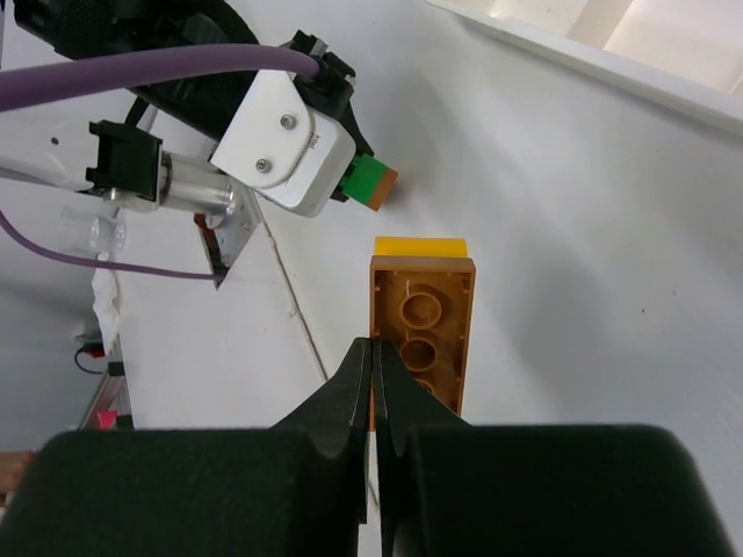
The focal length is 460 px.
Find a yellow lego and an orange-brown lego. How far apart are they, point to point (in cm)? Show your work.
Yellow lego: pixel (420, 246), depth ≈ 15.0 cm
Orange-brown lego: pixel (424, 331), depth ≈ 14.3 cm
Gap across the image ≈ 2.7 cm
Depth gap = 15.0 - 14.3 = 0.7 cm
Straight-line distance = sqrt(gap across the image^2 + depth gap^2) = sqrt(2.7^2 + 0.7^2) = 2.8 cm
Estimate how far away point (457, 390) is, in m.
0.15
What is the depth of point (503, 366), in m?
0.29
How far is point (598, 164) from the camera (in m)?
0.26
